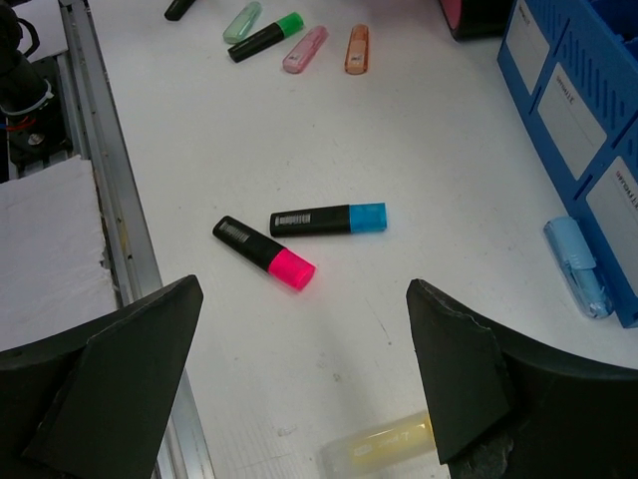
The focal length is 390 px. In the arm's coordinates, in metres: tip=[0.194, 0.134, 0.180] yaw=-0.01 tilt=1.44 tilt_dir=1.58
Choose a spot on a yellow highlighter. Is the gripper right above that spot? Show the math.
Yellow highlighter: pixel (384, 444)
Going straight down, the gripper lands at: (335, 384)
Error right in the image: about 0.033 m
Error up in the image: about -0.042 m
Image right, in the arm's axes = (cos(yaw), sin(yaw)) = (cos(-0.01), sin(-0.01)) = (1.000, -0.010)
Image up, in the arm's axes = (-sin(yaw), cos(yaw)) = (0.010, 1.000)
Move = error right * image right + error up * image up = 0.033 * (1.000, -0.010) + (-0.042) * (0.010, 1.000) = (0.033, -0.042) m
Target = tip + move = (0.194, 0.134) + (0.033, -0.042) = (0.227, 0.092) m
Length of the move = sqrt(0.033^2 + (-0.042)^2) = 0.053 m
Lined up (within 0.02 m)? 0.053 >= 0.02, so no
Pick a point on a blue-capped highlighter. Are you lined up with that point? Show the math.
Blue-capped highlighter: pixel (329, 220)
Going straight down, the gripper lands at: (335, 384)
Error right in the image: about -0.002 m
Error up in the image: about 0.136 m
Image right, in the arm's axes = (cos(yaw), sin(yaw)) = (cos(-0.01), sin(-0.01)) = (1.000, -0.010)
Image up, in the arm's axes = (-sin(yaw), cos(yaw)) = (0.010, 1.000)
Move = error right * image right + error up * image up = -0.002 * (1.000, -0.010) + 0.136 * (0.010, 1.000) = (-0.001, 0.136) m
Target = tip + move = (0.194, 0.134) + (-0.001, 0.136) = (0.193, 0.270) m
Length of the move = sqrt((-0.001)^2 + 0.136^2) = 0.136 m
Lined up (within 0.02 m)? 0.136 >= 0.02, so no
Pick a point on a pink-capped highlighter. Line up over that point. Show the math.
Pink-capped highlighter: pixel (263, 253)
Going straight down, the gripper lands at: (335, 384)
Error right in the image: about -0.059 m
Error up in the image: about 0.104 m
Image right, in the arm's axes = (cos(yaw), sin(yaw)) = (cos(-0.01), sin(-0.01)) = (1.000, -0.010)
Image up, in the arm's axes = (-sin(yaw), cos(yaw)) = (0.010, 1.000)
Move = error right * image right + error up * image up = -0.059 * (1.000, -0.010) + 0.104 * (0.010, 1.000) = (-0.058, 0.105) m
Target = tip + move = (0.194, 0.134) + (-0.058, 0.105) = (0.136, 0.239) m
Length of the move = sqrt((-0.058)^2 + 0.105^2) = 0.120 m
Lined up before moving (within 0.02 m)? 0.120 >= 0.02, so no
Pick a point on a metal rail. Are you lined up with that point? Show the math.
Metal rail: pixel (111, 180)
Going straight down, the gripper lands at: (335, 384)
Error right in the image: about -0.256 m
Error up in the image: about 0.230 m
Image right, in the arm's axes = (cos(yaw), sin(yaw)) = (cos(-0.01), sin(-0.01)) = (1.000, -0.010)
Image up, in the arm's axes = (-sin(yaw), cos(yaw)) = (0.010, 1.000)
Move = error right * image right + error up * image up = -0.256 * (1.000, -0.010) + 0.230 * (0.010, 1.000) = (-0.254, 0.233) m
Target = tip + move = (0.194, 0.134) + (-0.254, 0.233) = (-0.060, 0.367) m
Length of the move = sqrt((-0.254)^2 + 0.233^2) = 0.345 m
Lined up (within 0.02 m)? 0.345 >= 0.02, so no
